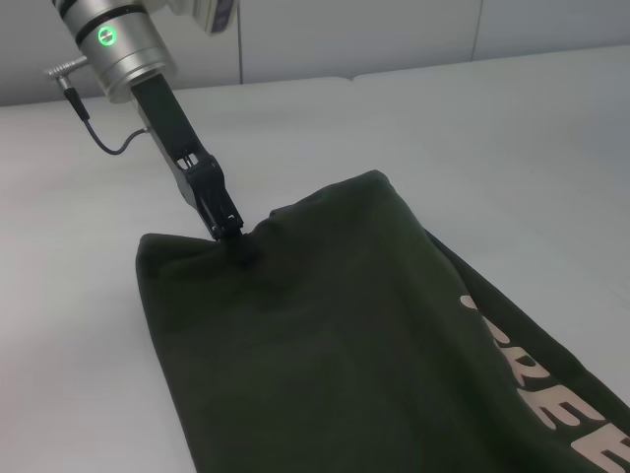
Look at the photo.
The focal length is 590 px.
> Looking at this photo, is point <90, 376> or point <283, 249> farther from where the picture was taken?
point <283, 249>
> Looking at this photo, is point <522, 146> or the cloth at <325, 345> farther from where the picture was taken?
point <522, 146>
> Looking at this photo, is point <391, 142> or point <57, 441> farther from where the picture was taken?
point <391, 142>
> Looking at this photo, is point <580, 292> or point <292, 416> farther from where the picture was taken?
point <580, 292>
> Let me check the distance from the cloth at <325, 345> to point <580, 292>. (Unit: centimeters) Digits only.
21.8
